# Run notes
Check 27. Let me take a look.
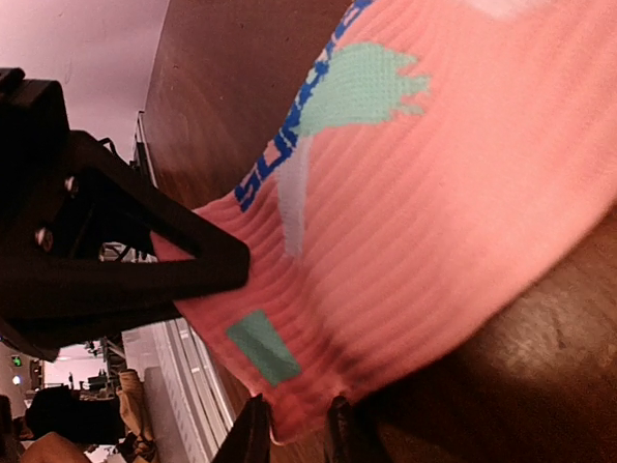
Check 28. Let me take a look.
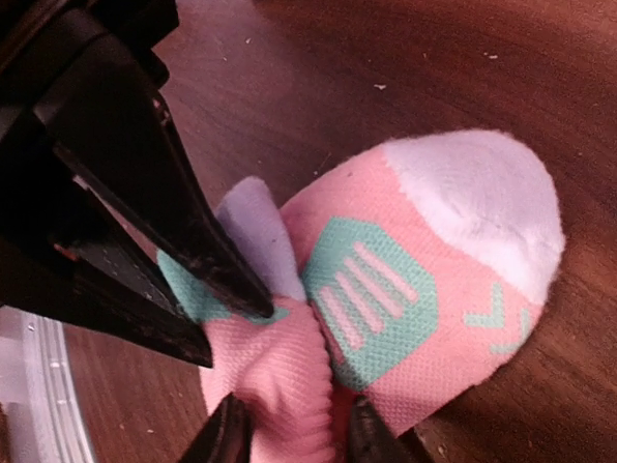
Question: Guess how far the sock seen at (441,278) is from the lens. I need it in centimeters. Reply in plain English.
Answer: The sock seen at (441,278) lies at roughly 8.4 cm from the camera.

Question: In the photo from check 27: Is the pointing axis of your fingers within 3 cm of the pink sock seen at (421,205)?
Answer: no

